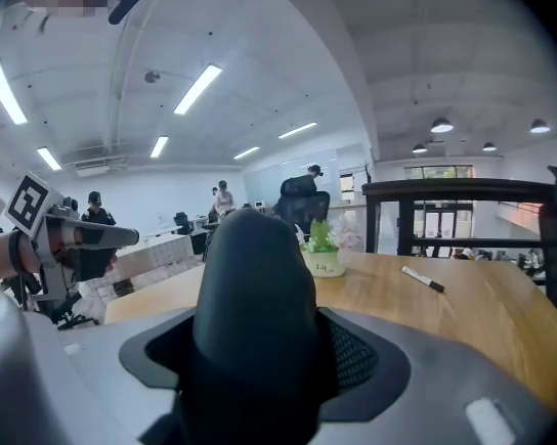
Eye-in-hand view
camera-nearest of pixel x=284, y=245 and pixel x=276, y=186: pixel x=284, y=245
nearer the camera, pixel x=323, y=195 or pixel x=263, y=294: pixel x=263, y=294
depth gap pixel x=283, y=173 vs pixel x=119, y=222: 2.43 m
